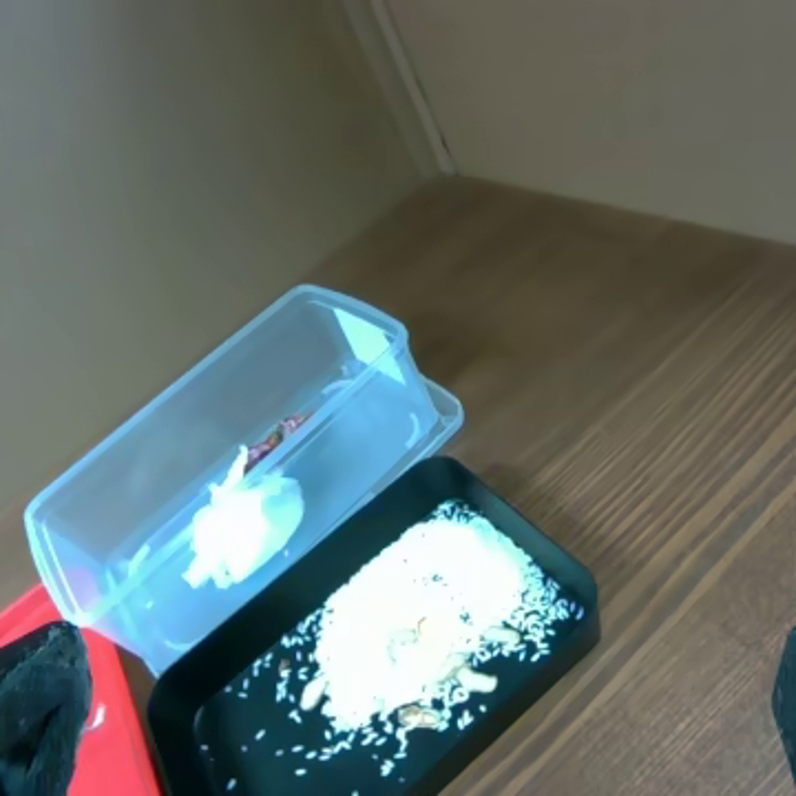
Q1. Would the hand remain short of the black tray at pixel (396, 631) following a 200 mm forward move along its axis? Yes or no?
A1. yes

Q2. Left of the end effector or right of it, where's the black tray at pixel (396, 631)?
A2. left

